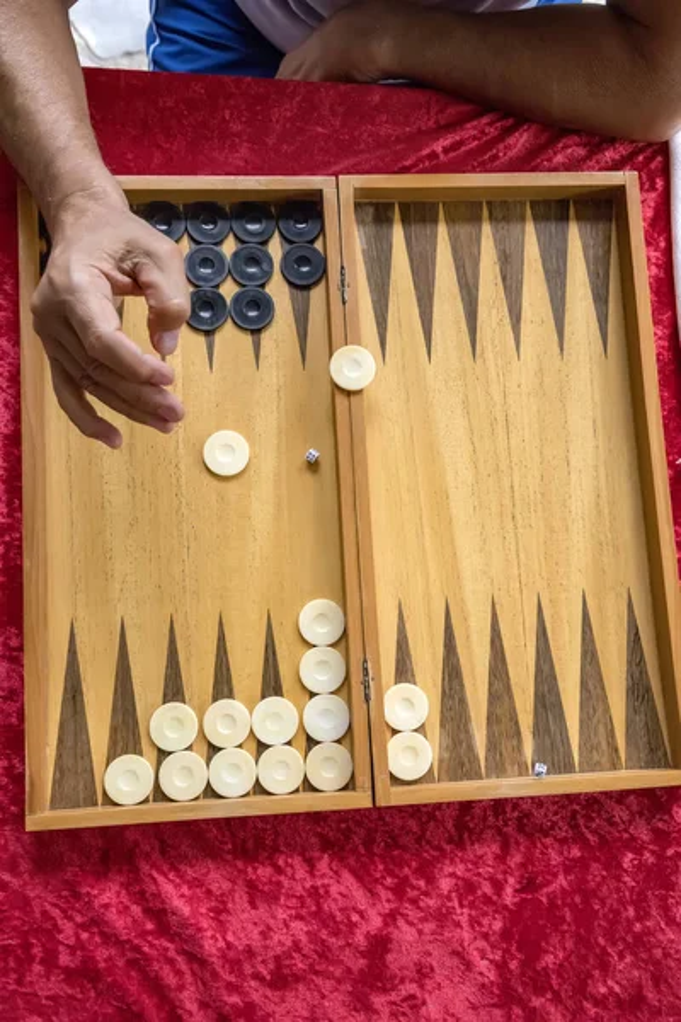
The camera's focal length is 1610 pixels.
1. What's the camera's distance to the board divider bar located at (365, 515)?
The distance from the camera to the board divider bar located at (365, 515) is 1.22 m.
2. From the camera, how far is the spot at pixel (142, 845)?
The distance from the camera to the spot at pixel (142, 845) comes out to 1.24 m.
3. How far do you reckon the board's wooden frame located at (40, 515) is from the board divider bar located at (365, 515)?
The distance from the board's wooden frame located at (40, 515) to the board divider bar located at (365, 515) is 0.25 m.
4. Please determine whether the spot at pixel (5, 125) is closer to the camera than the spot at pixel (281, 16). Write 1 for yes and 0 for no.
1
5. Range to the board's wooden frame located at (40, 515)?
The board's wooden frame located at (40, 515) appears at a camera distance of 1.22 m.
